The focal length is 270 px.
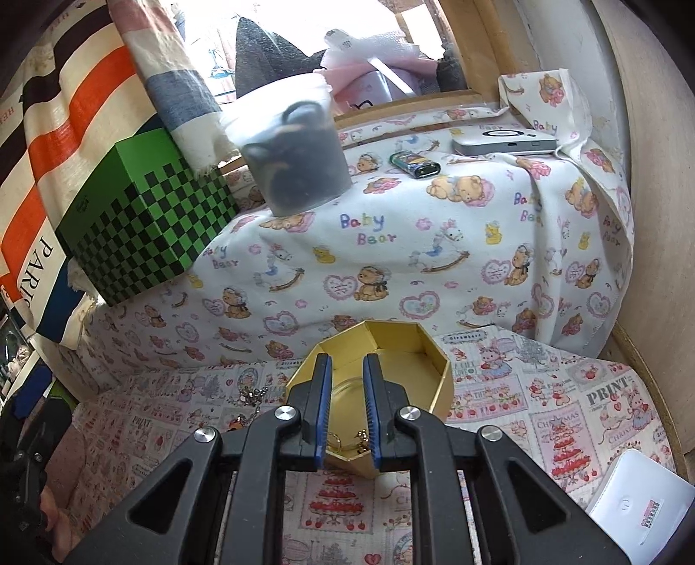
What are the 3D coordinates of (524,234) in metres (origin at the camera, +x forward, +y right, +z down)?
(0.178, 0.144, -0.047)

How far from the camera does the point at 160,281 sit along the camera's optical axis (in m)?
0.207

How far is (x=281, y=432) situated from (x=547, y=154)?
0.875 feet

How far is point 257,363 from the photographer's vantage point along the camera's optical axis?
0.290 metres

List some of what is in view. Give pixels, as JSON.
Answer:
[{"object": "gold box", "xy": [435, 382]}, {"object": "chain", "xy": [362, 437]}]

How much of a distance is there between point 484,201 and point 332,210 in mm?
109

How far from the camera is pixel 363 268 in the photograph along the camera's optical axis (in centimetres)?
20.9

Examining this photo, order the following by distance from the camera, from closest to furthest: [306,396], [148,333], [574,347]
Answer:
[306,396], [574,347], [148,333]

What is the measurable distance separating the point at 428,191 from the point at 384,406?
0.142m

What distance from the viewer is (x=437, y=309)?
0.231 m

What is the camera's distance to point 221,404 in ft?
0.834

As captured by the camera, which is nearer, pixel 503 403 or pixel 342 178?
pixel 503 403

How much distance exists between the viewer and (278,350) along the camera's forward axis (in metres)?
0.280

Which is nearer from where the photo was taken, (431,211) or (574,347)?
(431,211)

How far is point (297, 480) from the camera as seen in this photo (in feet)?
0.545

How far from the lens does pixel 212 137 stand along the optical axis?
195mm

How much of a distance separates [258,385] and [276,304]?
0.319 feet

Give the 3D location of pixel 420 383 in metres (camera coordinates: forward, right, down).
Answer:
(0.202, 0.059, 0.074)
